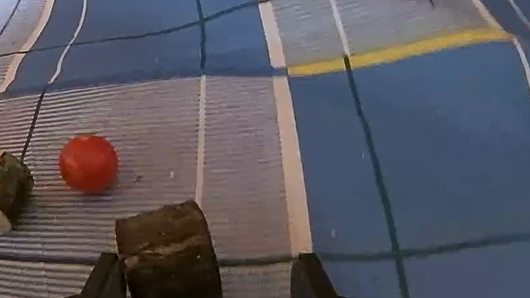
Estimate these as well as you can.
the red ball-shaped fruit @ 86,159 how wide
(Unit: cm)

Best guess: 2.5 cm.

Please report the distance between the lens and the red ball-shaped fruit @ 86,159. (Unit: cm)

Its depth is about 15.9 cm.

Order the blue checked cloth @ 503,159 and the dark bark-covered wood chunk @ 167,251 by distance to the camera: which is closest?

It looks like the dark bark-covered wood chunk is nearer.

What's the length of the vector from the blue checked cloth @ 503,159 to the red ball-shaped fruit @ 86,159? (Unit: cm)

Roughly 18.4 cm.

